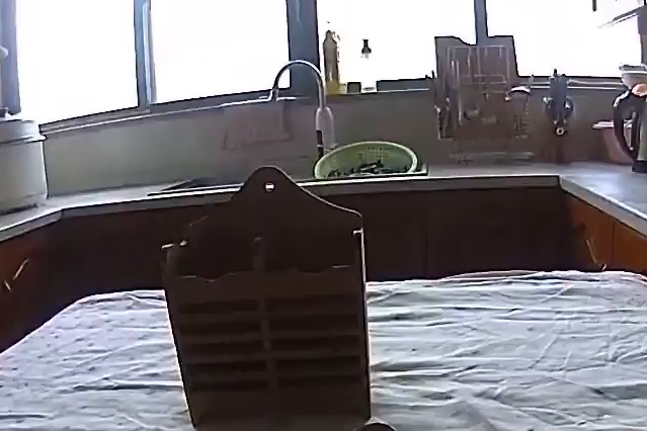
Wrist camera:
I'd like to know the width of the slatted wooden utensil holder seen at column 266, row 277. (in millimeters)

145mm.

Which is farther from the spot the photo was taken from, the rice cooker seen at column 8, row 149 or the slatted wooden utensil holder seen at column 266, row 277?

The rice cooker.

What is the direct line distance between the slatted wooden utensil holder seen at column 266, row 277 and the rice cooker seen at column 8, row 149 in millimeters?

1713mm.

